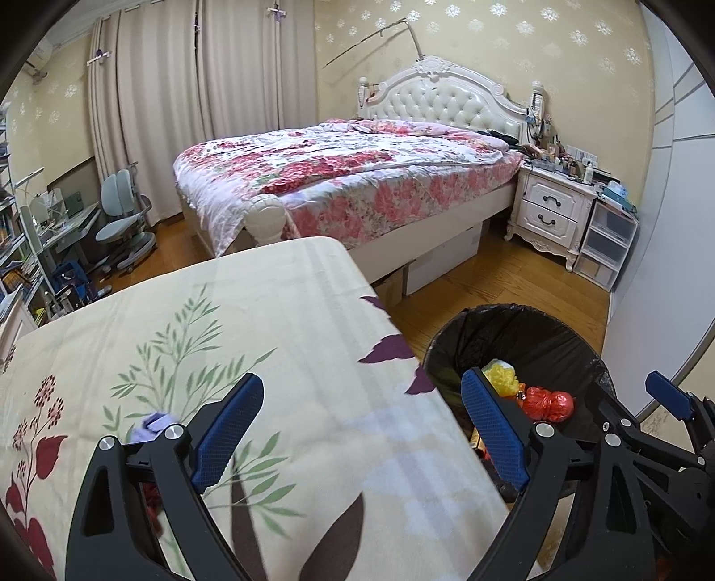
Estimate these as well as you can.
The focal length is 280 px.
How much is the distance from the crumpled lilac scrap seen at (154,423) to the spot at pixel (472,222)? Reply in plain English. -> They're about 1434 millimeters apart.
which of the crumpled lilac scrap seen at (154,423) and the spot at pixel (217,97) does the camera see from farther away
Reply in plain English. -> The spot at pixel (217,97) is further away.
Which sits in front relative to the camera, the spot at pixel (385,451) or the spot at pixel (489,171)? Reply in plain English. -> Looks like the spot at pixel (385,451).
